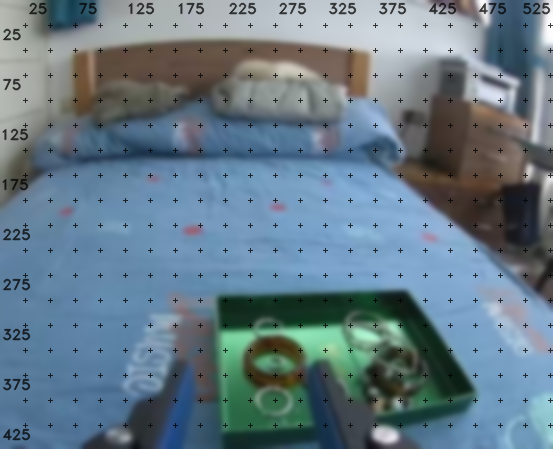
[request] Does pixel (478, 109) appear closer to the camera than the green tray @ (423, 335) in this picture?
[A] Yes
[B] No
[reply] B
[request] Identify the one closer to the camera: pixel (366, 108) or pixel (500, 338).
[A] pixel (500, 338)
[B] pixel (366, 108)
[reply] A
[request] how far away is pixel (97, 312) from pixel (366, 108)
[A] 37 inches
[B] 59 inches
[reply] B
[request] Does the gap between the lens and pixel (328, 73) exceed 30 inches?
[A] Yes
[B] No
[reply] A
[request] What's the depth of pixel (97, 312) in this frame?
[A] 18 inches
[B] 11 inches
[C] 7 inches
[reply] A
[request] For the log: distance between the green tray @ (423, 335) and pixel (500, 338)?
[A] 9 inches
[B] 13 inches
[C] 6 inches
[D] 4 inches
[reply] C
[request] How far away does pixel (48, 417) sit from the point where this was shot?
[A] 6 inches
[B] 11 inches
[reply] B
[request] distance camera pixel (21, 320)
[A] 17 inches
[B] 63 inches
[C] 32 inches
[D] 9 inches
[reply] A
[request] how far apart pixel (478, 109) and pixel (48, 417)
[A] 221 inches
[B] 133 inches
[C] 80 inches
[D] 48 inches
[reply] C
